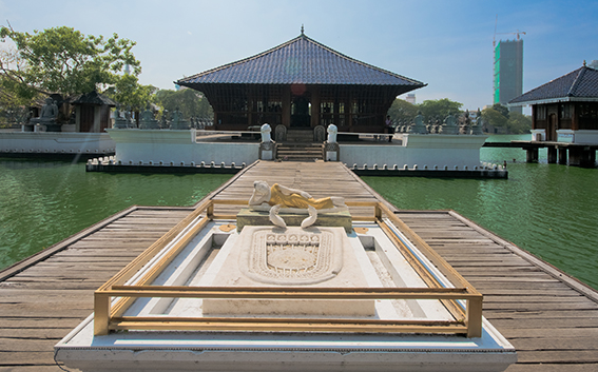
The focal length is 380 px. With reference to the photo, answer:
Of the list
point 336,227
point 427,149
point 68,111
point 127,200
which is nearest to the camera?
point 336,227

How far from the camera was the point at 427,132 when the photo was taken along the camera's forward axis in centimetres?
1787

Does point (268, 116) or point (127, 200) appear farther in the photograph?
point (268, 116)

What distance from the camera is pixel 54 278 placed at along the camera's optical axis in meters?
4.17

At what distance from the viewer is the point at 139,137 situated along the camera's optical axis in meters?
17.7

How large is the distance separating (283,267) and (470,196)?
11213 mm

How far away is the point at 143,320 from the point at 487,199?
40.2 feet

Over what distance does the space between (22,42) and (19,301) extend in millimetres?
29211

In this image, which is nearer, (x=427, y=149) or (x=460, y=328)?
(x=460, y=328)

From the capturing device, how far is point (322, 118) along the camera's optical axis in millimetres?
20927

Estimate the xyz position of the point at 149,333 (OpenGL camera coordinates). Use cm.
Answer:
(-101, -100, -258)

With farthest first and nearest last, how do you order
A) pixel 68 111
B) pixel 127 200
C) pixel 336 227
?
pixel 68 111 > pixel 127 200 > pixel 336 227

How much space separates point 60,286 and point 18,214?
24.8 ft

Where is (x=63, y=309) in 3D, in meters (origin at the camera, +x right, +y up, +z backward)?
(-2.18, -1.14, -3.54)

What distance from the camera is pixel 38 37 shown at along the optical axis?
25486 mm

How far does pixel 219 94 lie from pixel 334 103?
20.7 feet

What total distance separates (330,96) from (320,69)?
1571mm

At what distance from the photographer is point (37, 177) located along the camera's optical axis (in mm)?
16463

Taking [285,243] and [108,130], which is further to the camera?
[108,130]

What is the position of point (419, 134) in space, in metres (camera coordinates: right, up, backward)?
(5.49, 2.36, -17.07)

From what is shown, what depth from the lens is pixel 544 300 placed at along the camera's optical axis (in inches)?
149

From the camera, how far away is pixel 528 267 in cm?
464

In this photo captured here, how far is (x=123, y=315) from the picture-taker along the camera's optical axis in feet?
9.26
